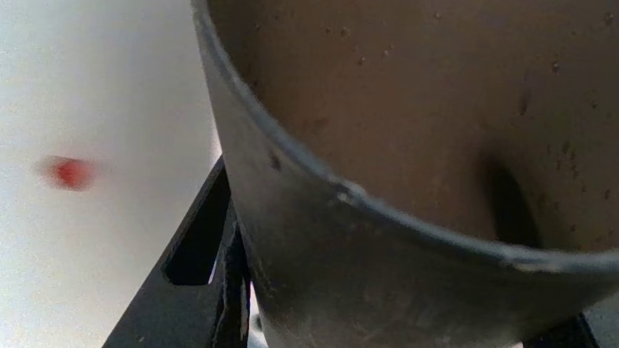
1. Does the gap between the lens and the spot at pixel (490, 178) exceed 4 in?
Yes.
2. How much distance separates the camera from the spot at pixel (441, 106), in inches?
About 6.0 in.
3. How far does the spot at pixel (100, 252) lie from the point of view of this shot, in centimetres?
About 13.0 cm.
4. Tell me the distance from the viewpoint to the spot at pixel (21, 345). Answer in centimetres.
About 14.0 cm.
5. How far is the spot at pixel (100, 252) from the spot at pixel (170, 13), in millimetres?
About 68 mm.
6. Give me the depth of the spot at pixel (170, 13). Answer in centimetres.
About 10.6 cm.
